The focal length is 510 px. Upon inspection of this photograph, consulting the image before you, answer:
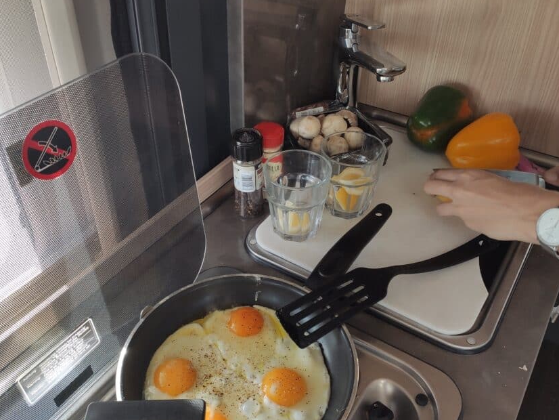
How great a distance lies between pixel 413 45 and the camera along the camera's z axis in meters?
1.13

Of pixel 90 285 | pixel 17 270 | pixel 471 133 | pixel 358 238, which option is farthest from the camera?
pixel 471 133

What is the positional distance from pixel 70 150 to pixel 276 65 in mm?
545

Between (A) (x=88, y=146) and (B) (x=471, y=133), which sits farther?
(B) (x=471, y=133)

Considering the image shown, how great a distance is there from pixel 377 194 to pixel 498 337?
0.36 m

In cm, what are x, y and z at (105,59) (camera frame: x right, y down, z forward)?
(-25, -22, 73)

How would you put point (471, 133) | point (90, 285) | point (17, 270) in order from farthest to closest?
point (471, 133)
point (90, 285)
point (17, 270)

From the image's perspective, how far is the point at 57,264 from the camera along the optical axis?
573 mm

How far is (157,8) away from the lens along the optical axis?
2.35 ft

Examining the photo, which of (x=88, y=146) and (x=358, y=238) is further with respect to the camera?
(x=358, y=238)

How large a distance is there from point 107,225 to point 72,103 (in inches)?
6.3

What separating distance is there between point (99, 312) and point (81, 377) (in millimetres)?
81

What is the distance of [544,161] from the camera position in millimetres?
1091

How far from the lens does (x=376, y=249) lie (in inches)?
34.1

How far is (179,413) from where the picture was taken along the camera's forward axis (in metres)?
0.43

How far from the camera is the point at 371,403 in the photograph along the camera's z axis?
2.23 feet

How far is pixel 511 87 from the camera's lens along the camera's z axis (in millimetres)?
1063

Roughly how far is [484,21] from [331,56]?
326mm

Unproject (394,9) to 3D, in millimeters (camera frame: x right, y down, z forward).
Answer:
(249, -435, 1117)

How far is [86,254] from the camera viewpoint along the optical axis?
2.01 ft

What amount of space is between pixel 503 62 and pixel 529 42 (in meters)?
0.06

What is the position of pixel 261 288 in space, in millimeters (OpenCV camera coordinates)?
(-26, 115, 736)

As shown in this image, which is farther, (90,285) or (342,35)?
(342,35)
